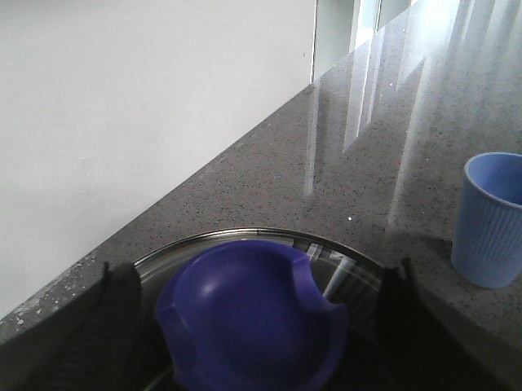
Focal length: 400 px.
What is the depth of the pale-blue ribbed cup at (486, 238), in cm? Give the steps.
Actual size ≈ 12.3 cm
Edge pixels: (486, 153), (486, 287)
Size in the image = 287 − 153 = 134 px
Distance = focal length × actual size ÷ size in the image = 400 × 12.3 ÷ 134 = 36.7 cm
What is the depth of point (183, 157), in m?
0.505
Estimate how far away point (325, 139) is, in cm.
60.5
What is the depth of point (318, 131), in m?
0.624
